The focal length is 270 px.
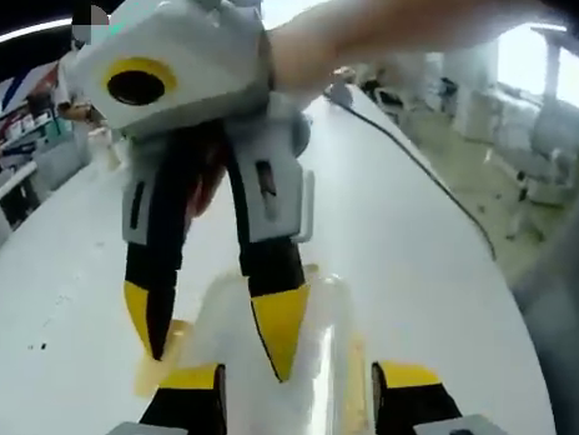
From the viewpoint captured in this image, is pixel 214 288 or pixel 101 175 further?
pixel 101 175

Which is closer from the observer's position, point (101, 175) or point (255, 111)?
point (255, 111)

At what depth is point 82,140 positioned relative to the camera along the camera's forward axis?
102.9cm

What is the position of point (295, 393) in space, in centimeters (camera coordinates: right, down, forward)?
(0.4, 14.0, 18.0)

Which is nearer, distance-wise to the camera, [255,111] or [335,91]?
[255,111]

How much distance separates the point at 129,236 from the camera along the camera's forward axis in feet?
0.41

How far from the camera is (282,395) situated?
0.584 feet

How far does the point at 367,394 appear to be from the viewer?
0.561ft

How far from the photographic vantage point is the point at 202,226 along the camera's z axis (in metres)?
0.39

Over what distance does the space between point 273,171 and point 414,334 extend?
0.664ft

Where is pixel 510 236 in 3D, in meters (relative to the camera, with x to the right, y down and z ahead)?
(1.512, 0.094, 1.338)

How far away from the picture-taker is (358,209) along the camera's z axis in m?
0.39

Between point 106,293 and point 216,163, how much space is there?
270 mm

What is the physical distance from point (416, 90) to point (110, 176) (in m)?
4.05

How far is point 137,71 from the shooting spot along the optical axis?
7.1 centimetres

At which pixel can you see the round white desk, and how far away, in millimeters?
[416,253], 299 millimeters

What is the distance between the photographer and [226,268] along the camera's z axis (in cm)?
30.9

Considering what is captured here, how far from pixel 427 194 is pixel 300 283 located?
38.8 cm
